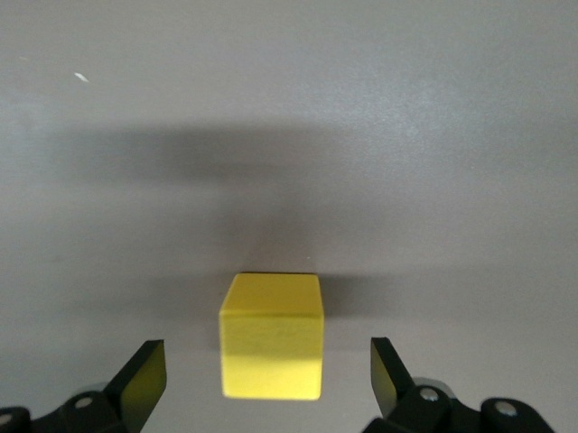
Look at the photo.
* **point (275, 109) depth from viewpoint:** 19.2 cm.
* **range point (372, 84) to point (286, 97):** 4.7 cm.
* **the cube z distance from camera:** 16.8 cm.
